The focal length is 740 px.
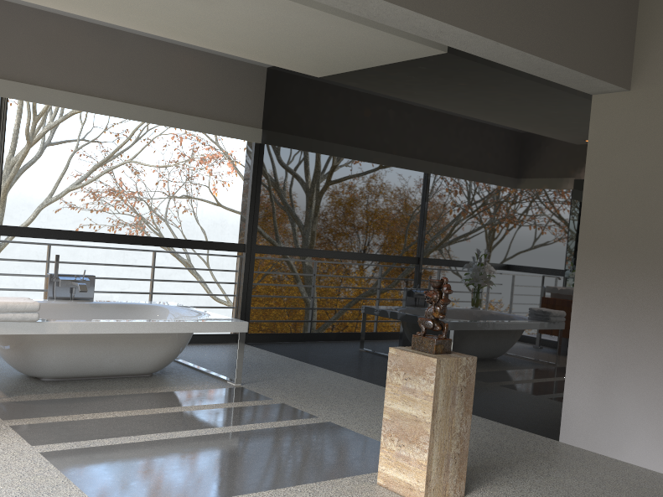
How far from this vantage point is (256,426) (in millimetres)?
4654

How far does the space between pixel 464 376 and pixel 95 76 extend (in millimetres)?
4866

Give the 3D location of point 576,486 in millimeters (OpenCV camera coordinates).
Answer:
(1317, 1282, 3996)

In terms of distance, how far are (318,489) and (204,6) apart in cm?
347

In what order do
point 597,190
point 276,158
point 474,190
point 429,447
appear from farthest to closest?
point 276,158, point 474,190, point 597,190, point 429,447

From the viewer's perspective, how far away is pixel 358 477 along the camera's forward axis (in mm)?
3820

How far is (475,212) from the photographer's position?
5647mm

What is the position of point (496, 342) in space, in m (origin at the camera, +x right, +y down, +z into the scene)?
(1.20, 0.68, 5.42)

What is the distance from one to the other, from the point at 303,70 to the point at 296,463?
421 centimetres

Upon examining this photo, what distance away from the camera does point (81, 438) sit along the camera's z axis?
4.06 metres

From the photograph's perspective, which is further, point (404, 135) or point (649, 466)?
point (404, 135)

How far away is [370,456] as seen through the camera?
421 centimetres

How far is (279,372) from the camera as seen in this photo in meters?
6.55

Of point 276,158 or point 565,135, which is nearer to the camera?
point 565,135

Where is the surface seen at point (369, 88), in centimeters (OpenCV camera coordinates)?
(34, -144, 670)

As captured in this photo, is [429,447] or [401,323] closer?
[429,447]

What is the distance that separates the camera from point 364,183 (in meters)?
6.67

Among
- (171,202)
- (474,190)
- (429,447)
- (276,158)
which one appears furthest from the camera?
(171,202)

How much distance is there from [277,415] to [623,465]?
219 cm

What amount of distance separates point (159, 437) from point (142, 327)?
1271mm

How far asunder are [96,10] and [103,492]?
12.5 feet

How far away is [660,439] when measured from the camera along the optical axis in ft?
14.5

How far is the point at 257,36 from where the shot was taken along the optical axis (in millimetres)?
5988
